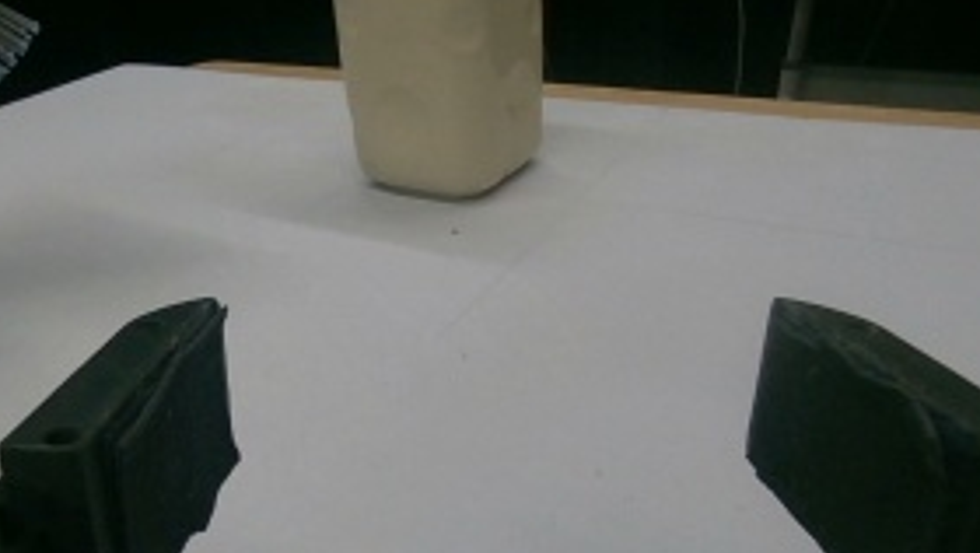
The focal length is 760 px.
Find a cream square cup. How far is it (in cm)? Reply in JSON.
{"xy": [439, 1], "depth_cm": 32.0}
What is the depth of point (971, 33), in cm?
138.0
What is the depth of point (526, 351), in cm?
26.3
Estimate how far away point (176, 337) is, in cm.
8.9
